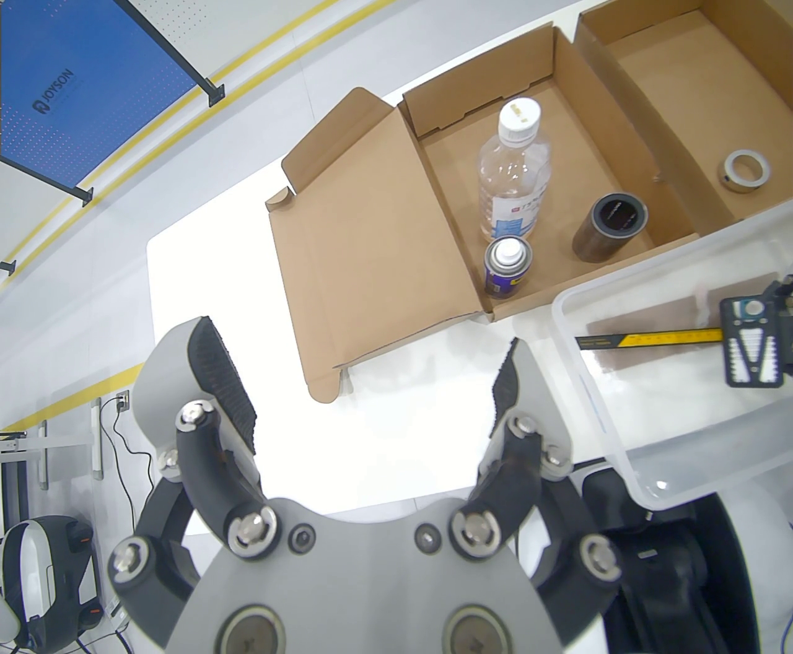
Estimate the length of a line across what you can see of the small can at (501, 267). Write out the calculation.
Physical span ≈ 4.1 cm
Edges: (484, 267), (529, 267)
Apparent span = 529 - 484 = 45 px
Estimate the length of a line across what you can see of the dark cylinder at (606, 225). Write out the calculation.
Physical span ≈ 4.8 cm
Edges: (591, 208), (623, 244)
Apparent span = √((623 - 591)² + (244 - 208)²) = 48 px
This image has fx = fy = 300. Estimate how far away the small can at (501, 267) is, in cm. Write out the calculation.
Distance from the camera = focal length × physical span / apparent span = 300 × 4.1 / 45 = 27.3 cm
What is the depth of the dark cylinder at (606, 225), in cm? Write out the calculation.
Distance from the camera = focal length × physical span / apparent span = 300 × 4.8 / 48 = 30.0 cm
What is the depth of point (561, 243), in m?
0.36
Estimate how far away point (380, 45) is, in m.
1.53
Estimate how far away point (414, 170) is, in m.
0.37
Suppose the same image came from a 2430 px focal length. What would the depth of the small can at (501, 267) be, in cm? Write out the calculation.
Distance from the camera = focal length × physical span / apparent span = 2430 × 4.1 / 45 = 221.4 cm
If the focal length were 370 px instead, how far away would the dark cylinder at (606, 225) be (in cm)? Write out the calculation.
Distance from the camera = focal length × physical span / apparent span = 370 × 4.8 / 48 = 37.0 cm
